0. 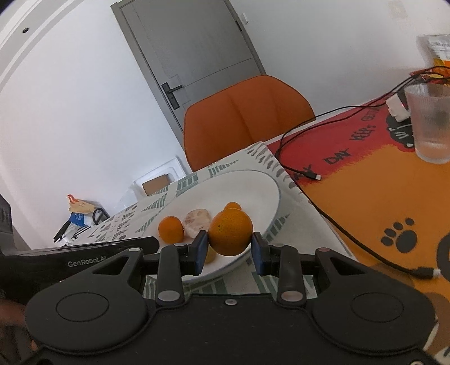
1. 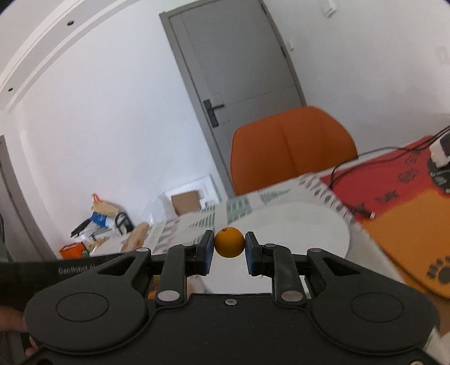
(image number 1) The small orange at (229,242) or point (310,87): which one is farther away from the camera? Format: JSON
{"result": "point (310,87)"}

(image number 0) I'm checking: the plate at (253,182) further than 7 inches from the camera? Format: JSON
{"result": true}

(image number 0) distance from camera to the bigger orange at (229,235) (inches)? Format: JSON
{"result_in": 5}

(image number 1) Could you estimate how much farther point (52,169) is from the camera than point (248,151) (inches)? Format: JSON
{"result_in": 39}

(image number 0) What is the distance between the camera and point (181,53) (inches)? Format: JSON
{"result_in": 54}

